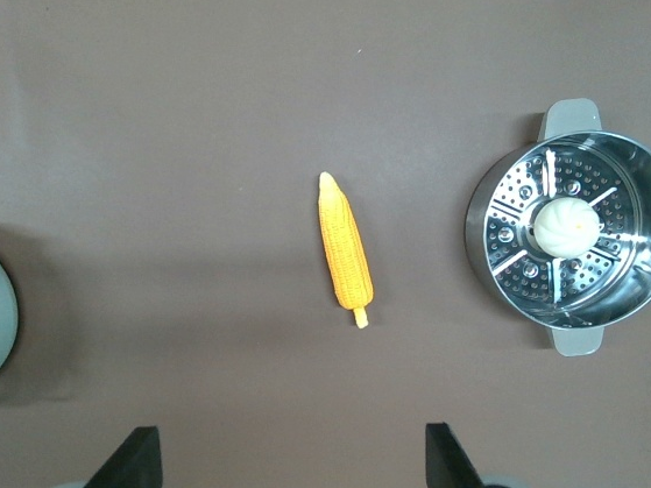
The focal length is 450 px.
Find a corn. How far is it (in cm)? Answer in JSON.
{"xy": [342, 247], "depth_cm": 57.6}
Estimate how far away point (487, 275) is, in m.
0.559
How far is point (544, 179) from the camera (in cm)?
58.8
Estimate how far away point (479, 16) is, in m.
0.564
